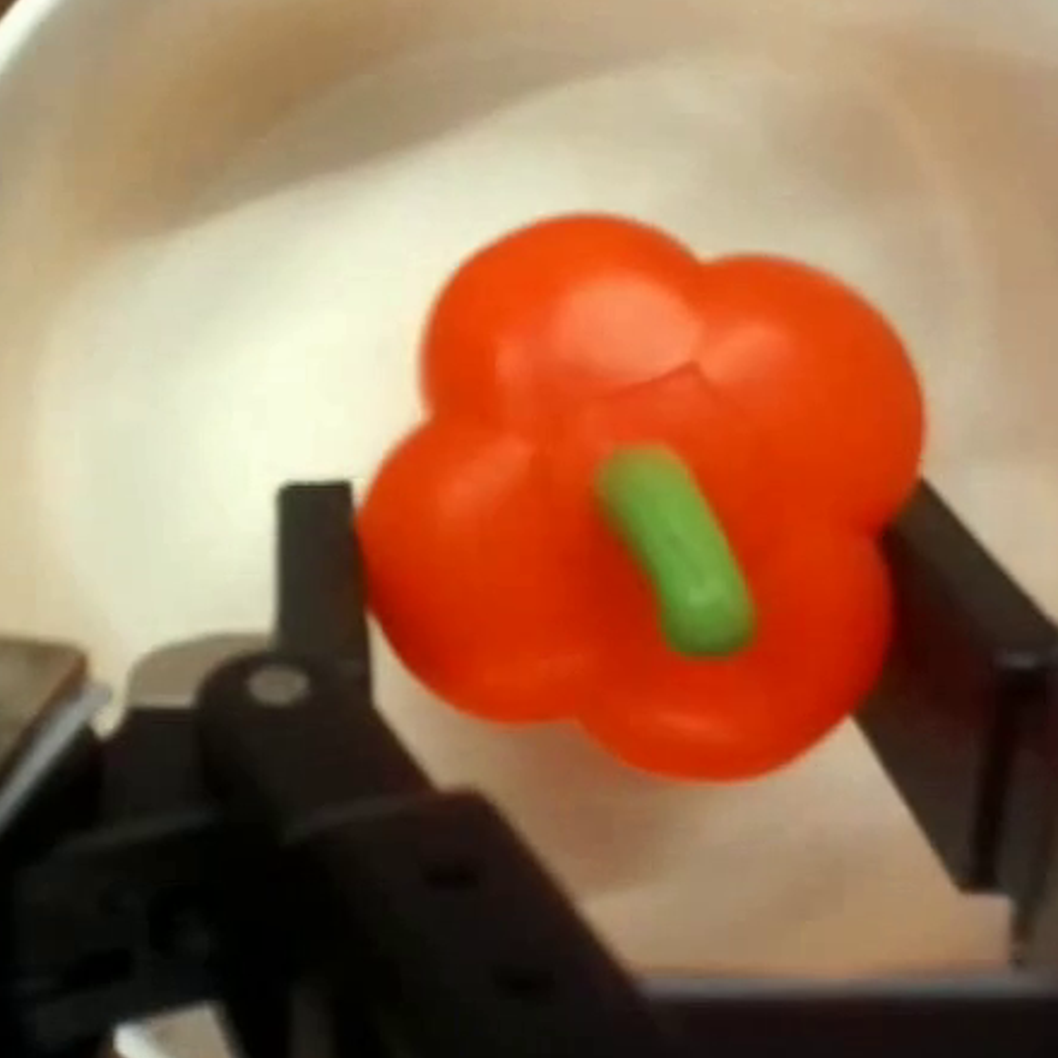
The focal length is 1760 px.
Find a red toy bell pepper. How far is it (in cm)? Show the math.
Pixel: (568, 369)
Edges: (575, 730), (726, 258)
Span in pixels = √((726 - 575)² + (730 - 258)²) = 496 px
Real span ≈ 4.3 cm
Distance = focal length · real span / span in pixels = 1760 · 4.3 / 496 = 15.3 cm
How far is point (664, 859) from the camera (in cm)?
20.7
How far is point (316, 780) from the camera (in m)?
0.111
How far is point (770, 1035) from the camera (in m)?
0.093
